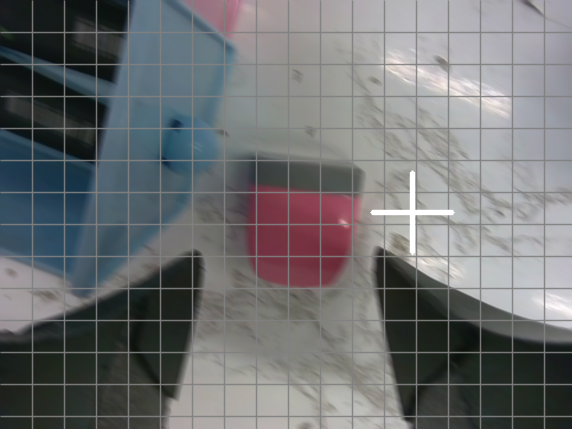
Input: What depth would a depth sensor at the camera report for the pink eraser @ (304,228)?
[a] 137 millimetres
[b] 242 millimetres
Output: a
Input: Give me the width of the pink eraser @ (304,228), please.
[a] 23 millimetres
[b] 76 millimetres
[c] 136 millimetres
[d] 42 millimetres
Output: d
